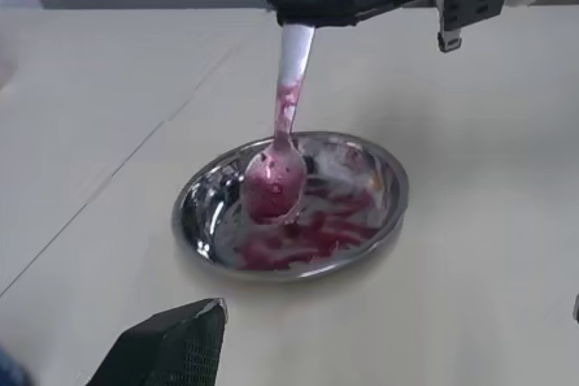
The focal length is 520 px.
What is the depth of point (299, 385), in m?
0.235
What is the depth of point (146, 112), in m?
0.447
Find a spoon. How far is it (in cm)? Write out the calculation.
Position in the image: (275, 172)
Opposite edges: (267, 224), (300, 25)
Span in pixels = √((300 − 267)² + (224 − 25)²) = 202 px
Physical span ≈ 9.3 cm
Distance = focal length × physical span / span in pixels = 520 × 9.3 / 202 = 23.9 cm
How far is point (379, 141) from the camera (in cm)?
37.6
